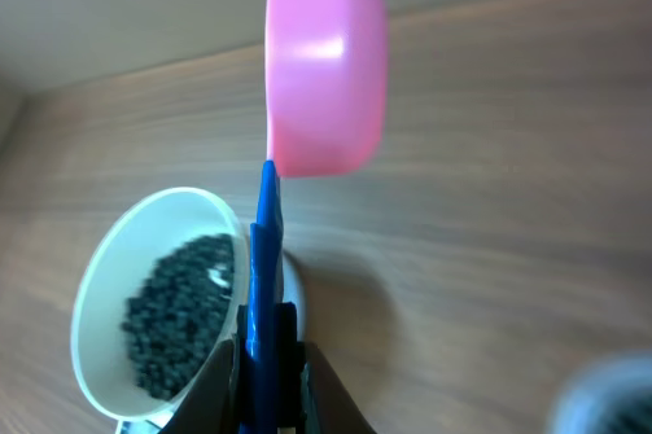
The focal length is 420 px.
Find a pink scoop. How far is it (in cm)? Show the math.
Pixel: (326, 55)
Endpoints: (266, 76), (385, 76)
Size in pixels = 385 - 266 = 119 px
Real size ~ 3.5 cm
Depth = focal length * real size / size in pixels = 420 * 3.5 / 119 = 12.4 cm
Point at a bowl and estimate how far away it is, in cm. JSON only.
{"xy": [182, 214], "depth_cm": 35.3}
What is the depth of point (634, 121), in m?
0.27
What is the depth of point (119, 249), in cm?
36.1
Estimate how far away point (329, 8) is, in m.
0.12
